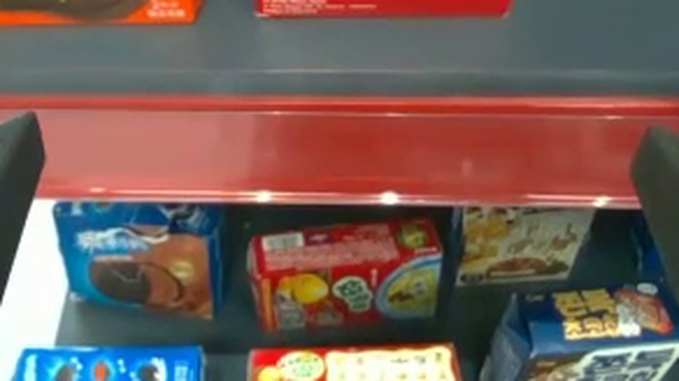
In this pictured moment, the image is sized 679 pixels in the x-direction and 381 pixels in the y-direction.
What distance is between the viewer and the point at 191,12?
278 mm

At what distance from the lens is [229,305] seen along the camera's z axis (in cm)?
65.7

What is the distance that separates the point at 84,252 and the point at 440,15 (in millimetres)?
422

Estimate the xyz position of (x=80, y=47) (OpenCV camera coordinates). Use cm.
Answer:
(-9.3, -5.2, 27.3)

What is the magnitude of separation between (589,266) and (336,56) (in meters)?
0.468

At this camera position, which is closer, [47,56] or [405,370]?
[47,56]

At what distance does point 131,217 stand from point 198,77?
0.345 m

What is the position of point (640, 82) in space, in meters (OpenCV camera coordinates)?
(0.103, -0.037, 0.277)

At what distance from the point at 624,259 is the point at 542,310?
226 millimetres

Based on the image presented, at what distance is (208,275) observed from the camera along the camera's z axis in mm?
612

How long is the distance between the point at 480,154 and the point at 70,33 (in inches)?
6.02

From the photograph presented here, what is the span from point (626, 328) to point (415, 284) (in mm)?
175

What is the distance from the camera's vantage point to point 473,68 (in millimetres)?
274

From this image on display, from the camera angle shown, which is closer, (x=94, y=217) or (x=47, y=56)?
(x=47, y=56)

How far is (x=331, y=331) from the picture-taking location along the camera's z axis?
652mm

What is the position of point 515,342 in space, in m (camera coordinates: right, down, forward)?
(0.108, 0.094, 0.496)

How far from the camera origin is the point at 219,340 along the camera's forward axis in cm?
63.9

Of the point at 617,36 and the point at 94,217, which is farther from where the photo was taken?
the point at 94,217

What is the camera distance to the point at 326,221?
0.618 m

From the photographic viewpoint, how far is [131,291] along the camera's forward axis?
637mm

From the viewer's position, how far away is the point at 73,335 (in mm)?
635
